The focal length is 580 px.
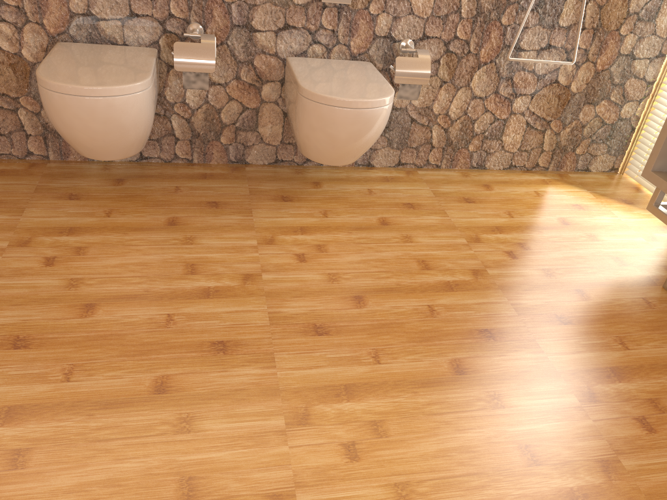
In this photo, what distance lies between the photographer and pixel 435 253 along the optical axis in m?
2.20

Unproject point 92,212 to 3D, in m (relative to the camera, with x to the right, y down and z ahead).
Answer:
(-0.91, -0.14, 2.17)

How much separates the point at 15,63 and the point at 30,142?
0.32 meters

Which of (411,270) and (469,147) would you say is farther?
(469,147)

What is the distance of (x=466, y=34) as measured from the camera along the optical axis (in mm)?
2497

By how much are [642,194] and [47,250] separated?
8.86 feet

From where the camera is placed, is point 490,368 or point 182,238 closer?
point 490,368

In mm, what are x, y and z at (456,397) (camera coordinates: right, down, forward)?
(339, 406, 1588)

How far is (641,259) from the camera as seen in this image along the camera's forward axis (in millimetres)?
2347

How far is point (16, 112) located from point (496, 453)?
2.17 metres

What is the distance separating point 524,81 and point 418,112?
1.69 ft

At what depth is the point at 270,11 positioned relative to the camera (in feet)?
7.52

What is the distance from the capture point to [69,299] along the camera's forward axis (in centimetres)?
175

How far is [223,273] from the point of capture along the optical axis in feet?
6.37

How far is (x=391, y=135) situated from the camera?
270 cm

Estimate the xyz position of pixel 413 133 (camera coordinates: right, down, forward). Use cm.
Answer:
(37, -55, 271)

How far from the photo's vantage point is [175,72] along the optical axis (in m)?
2.35

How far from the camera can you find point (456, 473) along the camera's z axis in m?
1.38

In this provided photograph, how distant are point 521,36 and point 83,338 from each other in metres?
2.15

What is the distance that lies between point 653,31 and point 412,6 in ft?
3.86

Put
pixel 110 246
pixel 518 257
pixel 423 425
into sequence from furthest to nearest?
pixel 518 257 → pixel 110 246 → pixel 423 425

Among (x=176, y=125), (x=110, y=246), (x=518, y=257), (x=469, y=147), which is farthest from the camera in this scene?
(x=469, y=147)

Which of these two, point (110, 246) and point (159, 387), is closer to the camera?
point (159, 387)
